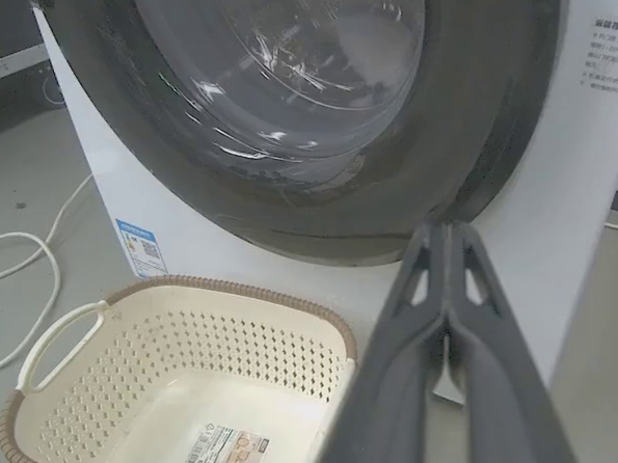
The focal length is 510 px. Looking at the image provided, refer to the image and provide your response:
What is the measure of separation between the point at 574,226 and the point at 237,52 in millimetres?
367

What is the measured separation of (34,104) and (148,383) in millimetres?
1052

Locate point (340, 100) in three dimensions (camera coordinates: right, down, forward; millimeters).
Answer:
(28, -124, 482)

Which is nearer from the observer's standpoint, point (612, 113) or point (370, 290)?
point (612, 113)

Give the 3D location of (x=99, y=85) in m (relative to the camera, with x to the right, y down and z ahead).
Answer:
(-0.205, -0.147, 0.558)

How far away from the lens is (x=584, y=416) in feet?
1.947

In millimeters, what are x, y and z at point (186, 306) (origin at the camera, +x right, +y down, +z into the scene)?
(-142, 89, 661)

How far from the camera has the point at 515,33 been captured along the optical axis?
0.274 meters

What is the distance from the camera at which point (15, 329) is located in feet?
2.730

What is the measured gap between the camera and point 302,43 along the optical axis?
477 millimetres

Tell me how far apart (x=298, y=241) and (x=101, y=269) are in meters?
0.514

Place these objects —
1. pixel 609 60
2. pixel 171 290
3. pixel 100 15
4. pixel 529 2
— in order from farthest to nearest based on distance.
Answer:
1. pixel 171 290
2. pixel 100 15
3. pixel 609 60
4. pixel 529 2

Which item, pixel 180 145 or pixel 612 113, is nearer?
pixel 612 113

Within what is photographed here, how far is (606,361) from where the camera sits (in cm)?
64.8

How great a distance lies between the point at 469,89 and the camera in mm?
317

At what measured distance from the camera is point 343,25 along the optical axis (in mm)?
441

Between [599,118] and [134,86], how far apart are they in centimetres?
43.7

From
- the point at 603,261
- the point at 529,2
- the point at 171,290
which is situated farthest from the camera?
the point at 603,261

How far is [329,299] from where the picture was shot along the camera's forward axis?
2.004 feet

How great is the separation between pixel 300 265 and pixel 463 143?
1.000 feet

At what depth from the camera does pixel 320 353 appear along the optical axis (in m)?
0.610

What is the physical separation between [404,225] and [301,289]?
236mm

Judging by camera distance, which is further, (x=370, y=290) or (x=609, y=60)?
(x=370, y=290)
